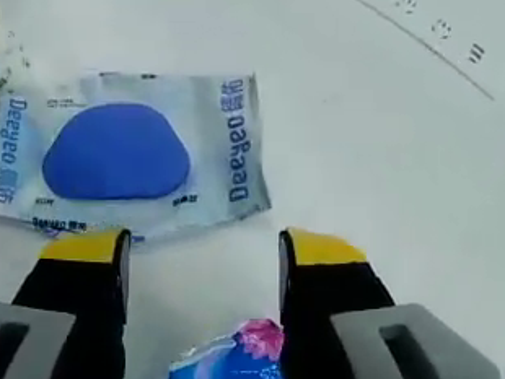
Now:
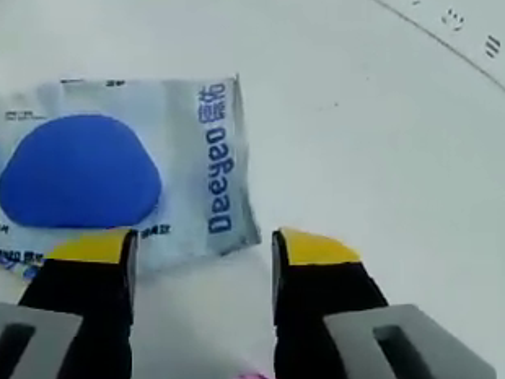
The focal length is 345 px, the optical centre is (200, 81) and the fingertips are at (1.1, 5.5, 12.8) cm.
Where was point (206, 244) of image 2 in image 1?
[227, 210]
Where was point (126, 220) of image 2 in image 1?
[160, 191]
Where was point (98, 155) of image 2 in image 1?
[134, 137]
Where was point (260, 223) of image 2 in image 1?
[271, 194]
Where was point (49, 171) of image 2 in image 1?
[91, 151]
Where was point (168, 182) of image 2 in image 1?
[196, 161]
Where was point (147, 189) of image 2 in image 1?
[177, 166]
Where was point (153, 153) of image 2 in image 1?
[183, 137]
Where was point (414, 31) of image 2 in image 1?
[407, 39]
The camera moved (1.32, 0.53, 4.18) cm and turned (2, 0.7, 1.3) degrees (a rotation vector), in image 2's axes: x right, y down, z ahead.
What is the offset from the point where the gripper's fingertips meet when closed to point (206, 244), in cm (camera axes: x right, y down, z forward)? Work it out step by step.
Match in image 1: (227, 210)
Lens distortion: too large to triangulate
Depth by eye ≈ 16.1 cm
Right of the camera ≈ 0.3 cm
Down from the camera ≈ 8.3 cm
From the fingertips = (right, down, depth) - fingertips = (0.3, 8.3, 16.1) - (1.1, 5.5, 12.8) = (-0.8, 2.8, 3.3) cm
Is that point where the fingertips would close? no
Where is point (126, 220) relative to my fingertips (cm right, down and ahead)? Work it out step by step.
Match in image 1: (160, 191)
Lens distortion: too large to triangulate
Depth by eye ≈ 17.4 cm
Right of the camera ≈ -4.1 cm
Down from the camera ≈ 7.6 cm
From the fingertips = (right, down, depth) - fingertips = (-4.1, 7.6, 17.4) - (1.1, 5.5, 12.8) = (-5.2, 2.1, 4.6) cm
Is that point where the fingertips would close? no
